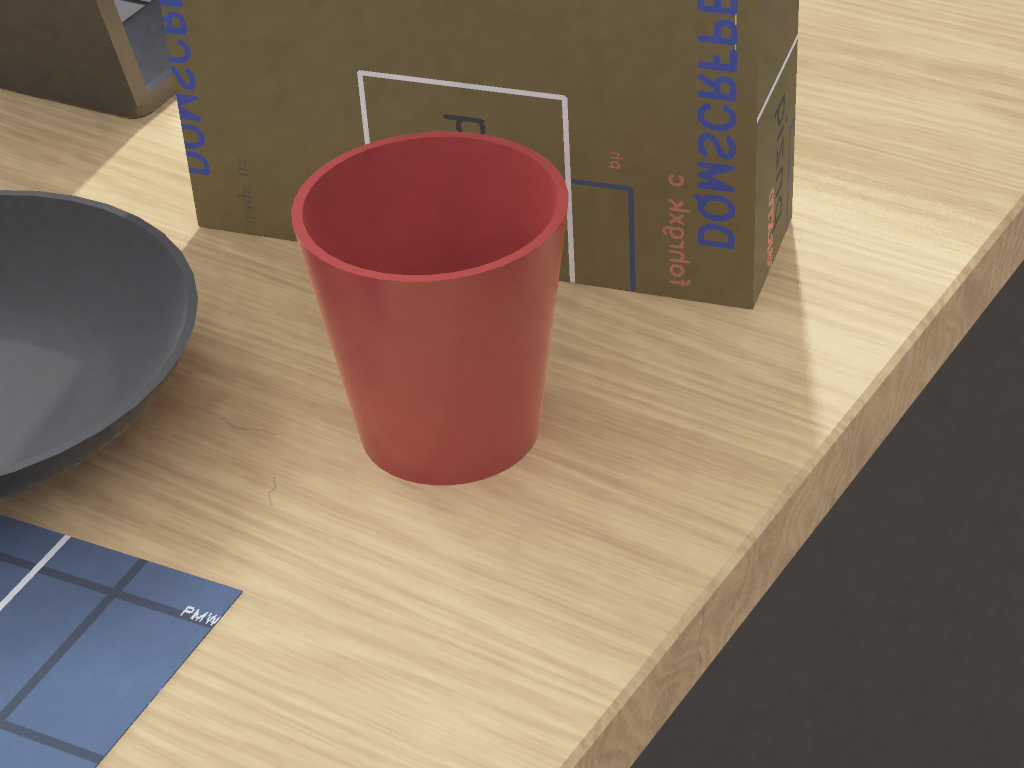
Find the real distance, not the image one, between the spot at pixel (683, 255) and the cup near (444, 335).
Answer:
about 4.9 in
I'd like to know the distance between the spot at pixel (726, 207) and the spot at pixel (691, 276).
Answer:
about 1.2 in
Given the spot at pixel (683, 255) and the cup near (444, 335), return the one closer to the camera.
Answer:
the cup near (444, 335)
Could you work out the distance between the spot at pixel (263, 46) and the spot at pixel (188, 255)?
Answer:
about 3.2 in
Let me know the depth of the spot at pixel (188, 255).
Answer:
about 28.2 in
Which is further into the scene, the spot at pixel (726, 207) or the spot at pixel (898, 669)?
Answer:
the spot at pixel (898, 669)
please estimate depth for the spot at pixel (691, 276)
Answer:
about 26.4 in
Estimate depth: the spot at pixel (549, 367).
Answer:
about 25.8 in
